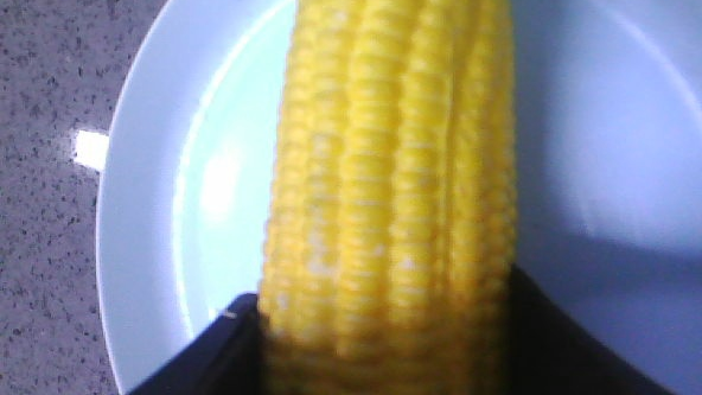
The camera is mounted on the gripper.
i need the depth for the corn at <391, 198>
A rough figure will do.

4 in

how far from the plate at <617, 90> are the gripper tips right now
A rough figure will do.

3 in

